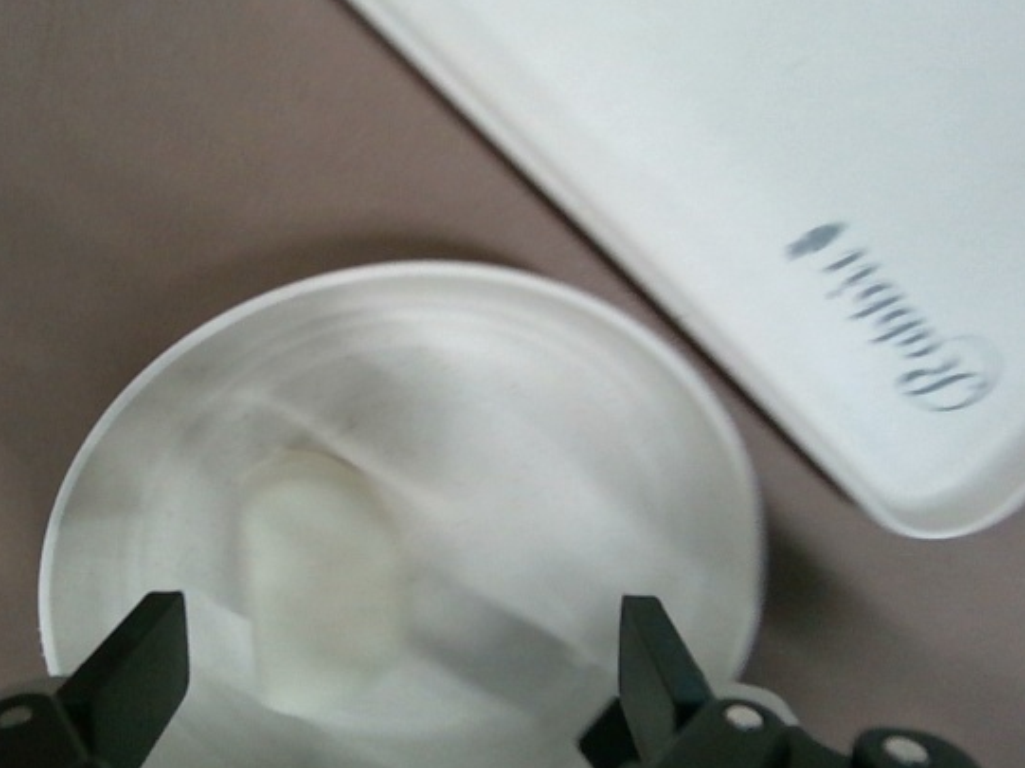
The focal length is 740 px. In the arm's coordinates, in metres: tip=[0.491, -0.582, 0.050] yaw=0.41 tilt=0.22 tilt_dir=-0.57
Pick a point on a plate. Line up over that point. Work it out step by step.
Plate: pixel (556, 408)
Where the gripper would land: (392, 542)
Offset right in the picture: about 0.047 m
Offset up in the picture: about 0.036 m
Picture right, in the arm's axes = (cos(yaw), sin(yaw)) = (cos(0.41), sin(0.41)) = (0.917, 0.399)
Picture up, in the arm's axes = (-sin(yaw), cos(yaw)) = (-0.399, 0.917)
Move = offset right * picture right + offset up * picture up = 0.047 * (0.917, 0.399) + 0.036 * (-0.399, 0.917) = (0.029, 0.052) m
Target = tip + move = (0.491, -0.582) + (0.029, 0.052) = (0.520, -0.530) m
Length of the move = sqrt(0.029^2 + 0.052^2) = 0.060 m
Lined up to begin with (within 0.02 m)? 0.060 >= 0.02, so no
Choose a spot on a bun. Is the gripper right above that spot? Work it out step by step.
Bun: pixel (319, 562)
Where the gripper would land: (392, 542)
Offset right in the picture: about -0.020 m
Offset up in the picture: about -0.003 m
Picture right, in the arm's axes = (cos(yaw), sin(yaw)) = (cos(0.41), sin(0.41)) = (0.917, 0.399)
Picture up, in the arm's axes = (-sin(yaw), cos(yaw)) = (-0.399, 0.917)
Move = offset right * picture right + offset up * picture up = -0.020 * (0.917, 0.399) + (-0.003) * (-0.399, 0.917) = (-0.017, -0.011) m
Target = tip + move = (0.491, -0.582) + (-0.017, -0.011) = (0.474, -0.593) m
Length of the move = sqrt((-0.017)^2 + (-0.011)^2) = 0.02025 m
Lined up (within 0.02 m)? 0.02025 >= 0.02, so no
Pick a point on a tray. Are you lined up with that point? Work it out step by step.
Tray: pixel (690, 88)
Where the gripper would land: (392, 542)
Offset right in the picture: about 0.081 m
Offset up in the picture: about 0.119 m
Picture right, in the arm's axes = (cos(yaw), sin(yaw)) = (cos(0.41), sin(0.41)) = (0.917, 0.399)
Picture up, in the arm's axes = (-sin(yaw), cos(yaw)) = (-0.399, 0.917)
Move = offset right * picture right + offset up * picture up = 0.081 * (0.917, 0.399) + 0.119 * (-0.399, 0.917) = (0.027, 0.141) m
Target = tip + move = (0.491, -0.582) + (0.027, 0.141) = (0.518, -0.441) m
Length of the move = sqrt(0.027^2 + 0.141^2) = 0.144 m
Lined up (within 0.02 m)? 0.144 >= 0.02, so no
